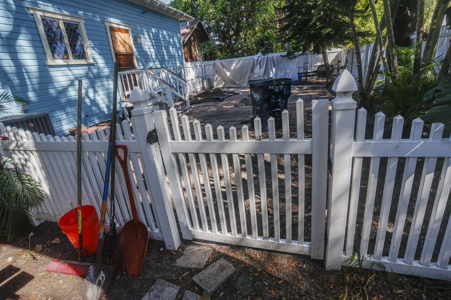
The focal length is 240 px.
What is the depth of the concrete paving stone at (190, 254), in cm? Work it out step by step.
Opposite edges: (173, 265), (213, 250)
True span ≈ 39.7 cm
Span in pixels = √((213 − 173)² + (265 − 250)²) = 43 px
Depth = focal length × true span ÷ span in pixels = 240 × 39.7 ÷ 43 = 221.6 cm
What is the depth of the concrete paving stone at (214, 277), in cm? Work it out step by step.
Opposite edges: (200, 287), (229, 263)
True span ≈ 31.7 cm
Span in pixels = √((229 − 200)² + (287 − 263)²) = 38 px
Depth = focal length × true span ÷ span in pixels = 240 × 31.7 ÷ 38 = 200.2 cm
